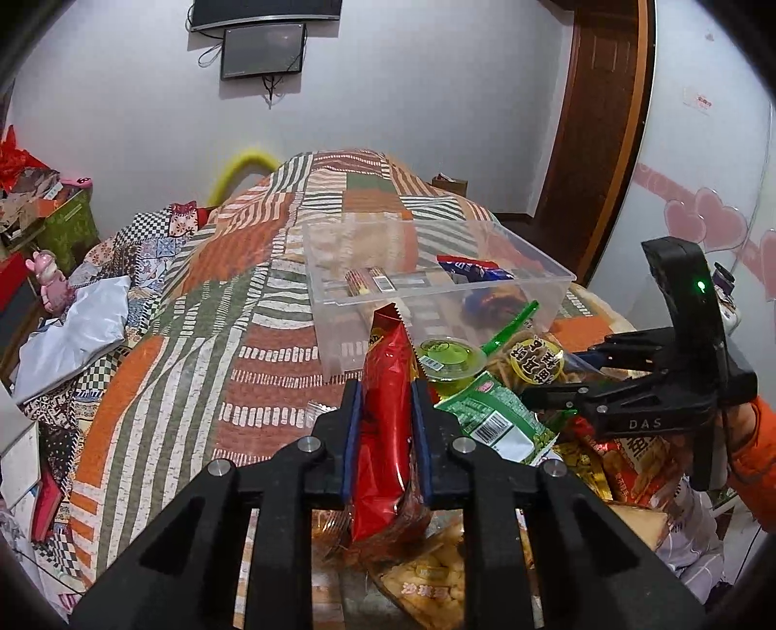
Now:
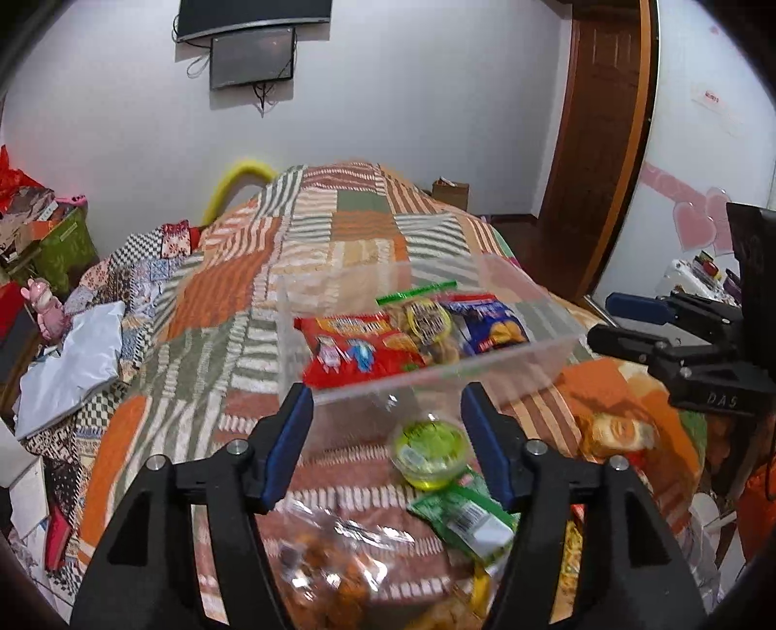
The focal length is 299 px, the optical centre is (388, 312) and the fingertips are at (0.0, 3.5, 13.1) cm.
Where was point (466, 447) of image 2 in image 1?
[479, 358]
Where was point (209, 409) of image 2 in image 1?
[229, 342]
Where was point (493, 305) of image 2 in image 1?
[494, 270]
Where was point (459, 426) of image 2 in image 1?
[469, 345]
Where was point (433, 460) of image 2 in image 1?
[450, 365]
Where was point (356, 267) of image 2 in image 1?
[368, 230]
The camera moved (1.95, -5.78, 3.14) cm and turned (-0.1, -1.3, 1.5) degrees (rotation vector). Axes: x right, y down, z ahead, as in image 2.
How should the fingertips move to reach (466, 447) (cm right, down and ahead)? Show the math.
In image 1: (479, 358)
Lens distortion: too large to triangulate
Depth ≈ 18.1 cm
Right of the camera ≈ 5.2 cm
Down from the camera ≈ 9.0 cm
Offset = (right, down, depth) - fingertips = (5.2, 9.0, 18.1) - (0.0, 3.5, 13.1) = (5.2, 5.5, 5.0) cm
Between the fingers? no
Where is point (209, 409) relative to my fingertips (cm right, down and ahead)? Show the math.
In image 1: (229, 342)
Lens distortion: too large to triangulate
Depth ≈ 22.9 cm
Right of the camera ≈ -16.6 cm
Down from the camera ≈ 8.9 cm
Offset = (right, down, depth) - fingertips = (-16.6, 8.9, 22.9) - (0.0, 3.5, 13.1) = (-16.6, 5.4, 9.8) cm
Between the fingers? no
